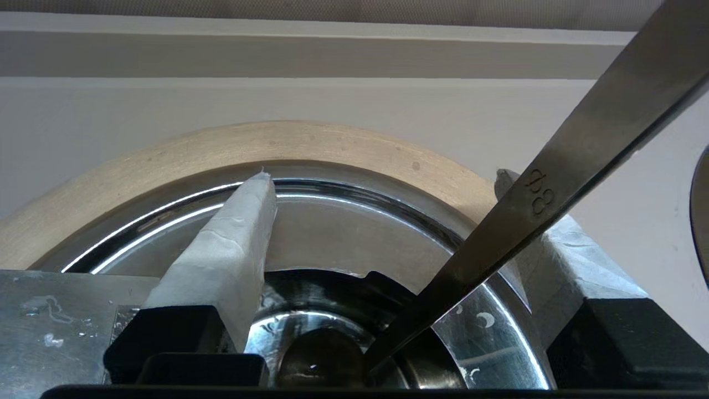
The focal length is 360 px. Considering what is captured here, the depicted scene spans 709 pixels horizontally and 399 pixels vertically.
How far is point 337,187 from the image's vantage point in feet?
0.643

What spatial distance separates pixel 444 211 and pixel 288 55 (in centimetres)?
14.1

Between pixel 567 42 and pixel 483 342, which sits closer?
pixel 483 342

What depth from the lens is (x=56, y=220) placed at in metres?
0.170

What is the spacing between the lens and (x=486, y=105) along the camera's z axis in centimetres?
25.6

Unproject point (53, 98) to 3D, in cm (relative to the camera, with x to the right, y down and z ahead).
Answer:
(-18.2, -6.4, 21.5)

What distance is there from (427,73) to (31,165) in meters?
0.248

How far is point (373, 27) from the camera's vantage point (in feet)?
0.771

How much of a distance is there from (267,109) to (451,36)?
0.132m

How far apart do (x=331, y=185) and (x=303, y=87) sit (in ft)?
0.283

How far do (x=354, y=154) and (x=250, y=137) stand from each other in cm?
6.0

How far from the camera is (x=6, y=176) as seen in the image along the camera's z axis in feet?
0.619

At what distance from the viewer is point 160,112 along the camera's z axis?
0.221 meters

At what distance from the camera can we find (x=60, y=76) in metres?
0.220

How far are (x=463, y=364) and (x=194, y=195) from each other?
0.154 m

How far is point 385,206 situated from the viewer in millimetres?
194

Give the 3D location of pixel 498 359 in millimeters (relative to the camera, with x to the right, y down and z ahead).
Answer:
(65, 70, 162)

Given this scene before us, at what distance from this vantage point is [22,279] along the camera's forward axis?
138 millimetres

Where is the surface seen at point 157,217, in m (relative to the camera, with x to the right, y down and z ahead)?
(-0.098, 0.006, 0.177)

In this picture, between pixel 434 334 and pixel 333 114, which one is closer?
pixel 434 334
